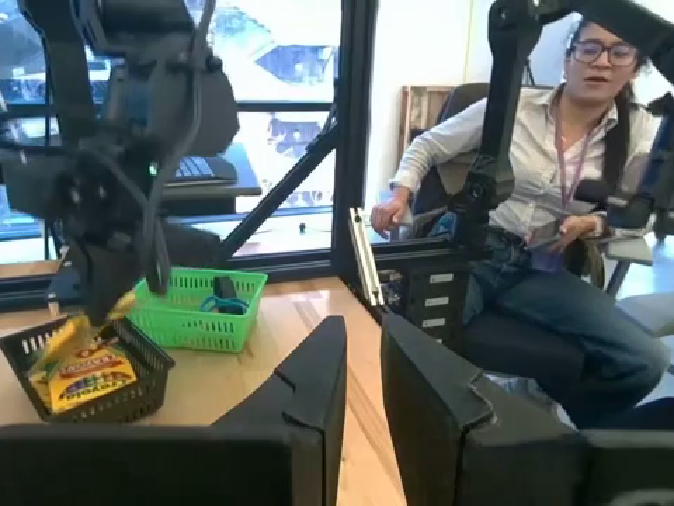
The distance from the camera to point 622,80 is 100.4 cm.
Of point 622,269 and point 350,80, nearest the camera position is point 350,80.
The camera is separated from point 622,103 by 106.8 cm.
